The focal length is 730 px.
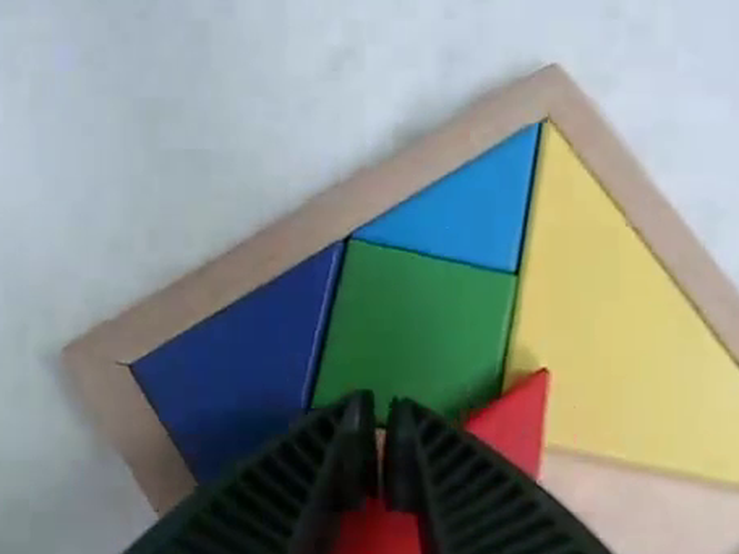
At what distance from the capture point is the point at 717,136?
0.183 meters

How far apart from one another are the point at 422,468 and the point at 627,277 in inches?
3.02

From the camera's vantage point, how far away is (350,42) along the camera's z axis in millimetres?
184

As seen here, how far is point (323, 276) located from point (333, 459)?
2.11 inches

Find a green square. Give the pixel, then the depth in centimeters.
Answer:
(417, 329), 15.4 centimeters

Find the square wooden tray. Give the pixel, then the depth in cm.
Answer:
[247, 264], 15.9 cm

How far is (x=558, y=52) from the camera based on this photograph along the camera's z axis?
0.187 meters

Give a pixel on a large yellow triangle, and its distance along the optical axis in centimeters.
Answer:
[636, 353], 15.6 centimeters

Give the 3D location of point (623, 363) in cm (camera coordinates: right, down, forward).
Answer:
(5.4, 1.8, 15.5)

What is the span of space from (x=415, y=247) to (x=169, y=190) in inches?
2.30

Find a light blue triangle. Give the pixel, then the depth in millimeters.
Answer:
[465, 208], 161 millimeters

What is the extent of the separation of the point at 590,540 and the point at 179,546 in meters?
0.051

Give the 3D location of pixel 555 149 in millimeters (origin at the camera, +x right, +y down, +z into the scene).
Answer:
(42, -29, 166)

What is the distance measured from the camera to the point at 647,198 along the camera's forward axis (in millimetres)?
164

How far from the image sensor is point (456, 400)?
15.1 cm

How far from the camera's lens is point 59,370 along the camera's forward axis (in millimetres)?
158

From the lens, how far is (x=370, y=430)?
12.7 cm

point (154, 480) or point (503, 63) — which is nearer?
point (154, 480)

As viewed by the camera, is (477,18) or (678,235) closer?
(678,235)

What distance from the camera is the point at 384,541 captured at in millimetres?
138

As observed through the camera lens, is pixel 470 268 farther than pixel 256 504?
Yes
